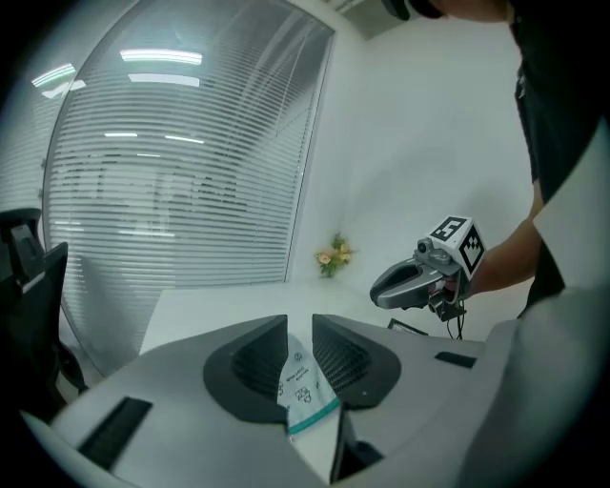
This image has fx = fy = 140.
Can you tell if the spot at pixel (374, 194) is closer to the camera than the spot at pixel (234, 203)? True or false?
False.

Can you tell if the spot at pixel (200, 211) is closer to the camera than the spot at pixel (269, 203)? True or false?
True.

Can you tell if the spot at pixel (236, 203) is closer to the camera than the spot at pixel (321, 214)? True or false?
True.

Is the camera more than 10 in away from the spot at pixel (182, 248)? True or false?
True.

